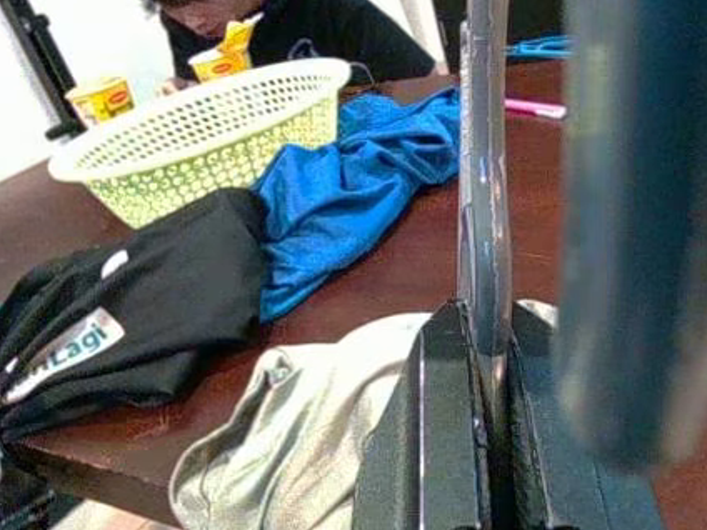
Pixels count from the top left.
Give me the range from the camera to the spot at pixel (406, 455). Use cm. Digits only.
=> 7.5
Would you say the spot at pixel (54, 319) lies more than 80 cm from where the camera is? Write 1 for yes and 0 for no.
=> 0
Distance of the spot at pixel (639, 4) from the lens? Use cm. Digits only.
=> 5.8
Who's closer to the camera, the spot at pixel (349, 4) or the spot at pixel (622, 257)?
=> spot at pixel (622, 257)
